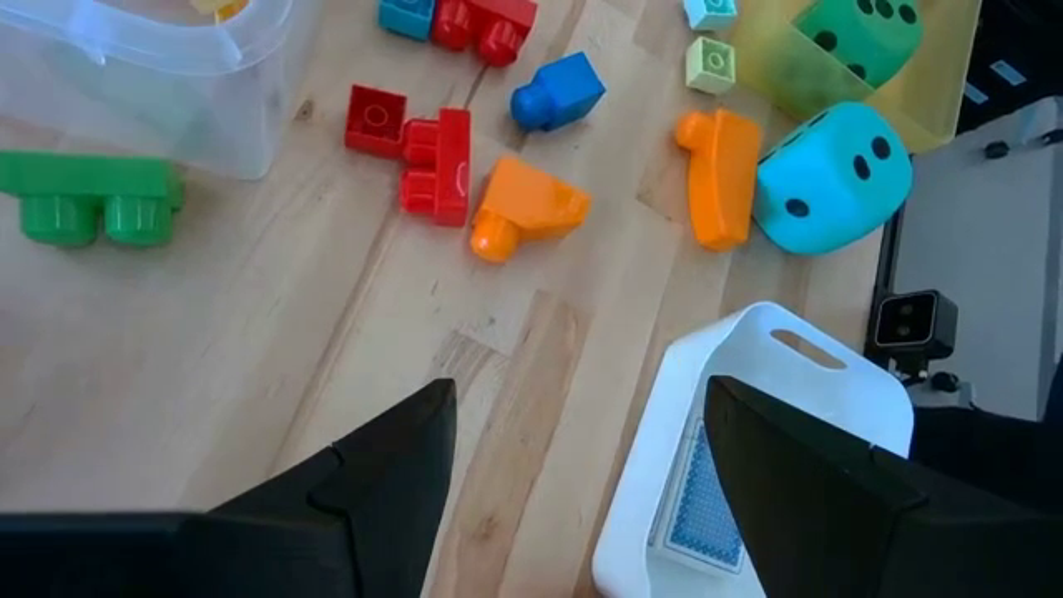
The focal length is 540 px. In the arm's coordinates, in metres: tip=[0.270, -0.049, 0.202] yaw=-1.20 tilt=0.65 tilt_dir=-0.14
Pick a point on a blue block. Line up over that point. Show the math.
Blue block: pixel (555, 100)
Going straight down, the gripper lands at: (426, 410)
Gap right in the picture: about 0.069 m
Gap up in the picture: about 0.194 m
Picture right, in the arm's axes = (cos(yaw), sin(yaw)) = (cos(-1.20), sin(-1.20)) = (0.362, -0.932)
Picture up, in the arm's axes = (-sin(yaw), cos(yaw)) = (0.932, 0.362)
Move = gap right * picture right + gap up * picture up = 0.069 * (0.362, -0.932) + 0.194 * (0.932, 0.362) = (0.206, 0.006) m
Goal = tip + move = (0.270, -0.049) + (0.206, 0.006) = (0.476, -0.043) m
Length of the move = sqrt(0.206^2 + 0.006^2) = 0.206 m
Lined up before moving (within 0.02 m)? 0.206 >= 0.02, so no
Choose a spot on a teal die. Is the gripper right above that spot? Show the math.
Teal die: pixel (836, 171)
Going straight down, the gripper lands at: (426, 410)
Gap right in the picture: about 0.249 m
Gap up in the picture: about 0.152 m
Picture right, in the arm's axes = (cos(yaw), sin(yaw)) = (cos(-1.20), sin(-1.20)) = (0.362, -0.932)
Picture up, in the arm's axes = (-sin(yaw), cos(yaw)) = (0.932, 0.362)
Move = gap right * picture right + gap up * picture up = 0.249 * (0.362, -0.932) + 0.152 * (0.932, 0.362) = (0.232, -0.177) m
Goal = tip + move = (0.270, -0.049) + (0.232, -0.177) = (0.502, -0.226) m
Length of the move = sqrt(0.232^2 + (-0.177)^2) = 0.292 m
Lined up (within 0.02 m)? 0.292 >= 0.02, so no
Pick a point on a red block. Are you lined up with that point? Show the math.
Red block: pixel (374, 113)
Going straight down, the gripper lands at: (426, 410)
Gap right in the picture: about -0.040 m
Gap up in the picture: about 0.169 m
Picture right, in the arm's axes = (cos(yaw), sin(yaw)) = (cos(-1.20), sin(-1.20)) = (0.362, -0.932)
Picture up, in the arm's axes = (-sin(yaw), cos(yaw)) = (0.932, 0.362)
Move = gap right * picture right + gap up * picture up = -0.040 * (0.362, -0.932) + 0.169 * (0.932, 0.362) = (0.143, 0.098) m
Goal = tip + move = (0.270, -0.049) + (0.143, 0.098) = (0.413, 0.049) m
Length of the move = sqrt(0.143^2 + 0.098^2) = 0.173 m
Lined up (within 0.02 m)? 0.173 >= 0.02, so no
